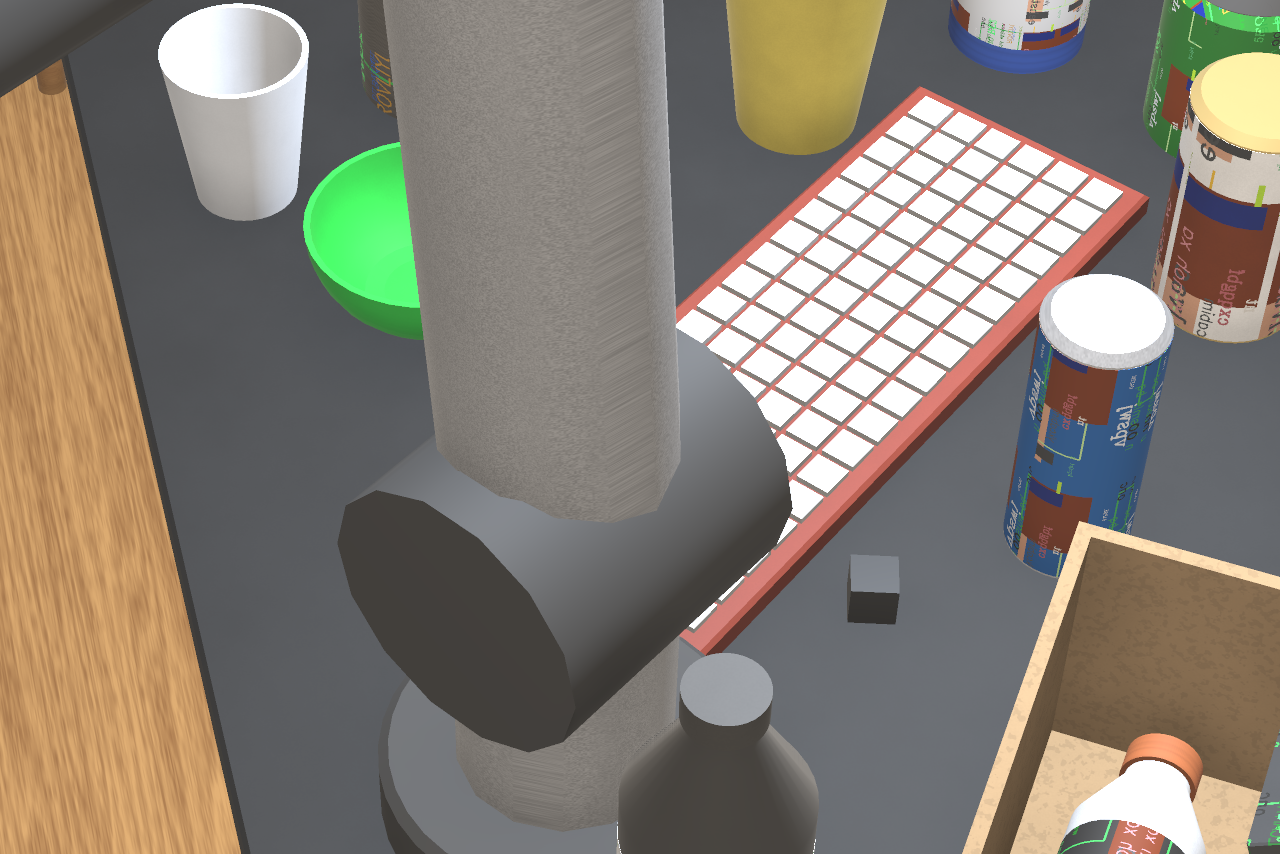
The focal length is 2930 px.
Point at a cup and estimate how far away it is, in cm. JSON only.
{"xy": [245, 128], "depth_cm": 132.4}
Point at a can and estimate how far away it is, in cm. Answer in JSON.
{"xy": [1086, 415], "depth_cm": 115.7}
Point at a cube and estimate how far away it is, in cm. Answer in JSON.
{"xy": [873, 589], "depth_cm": 120.0}
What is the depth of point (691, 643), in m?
1.186
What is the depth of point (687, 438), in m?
1.003
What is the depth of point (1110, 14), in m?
1.496
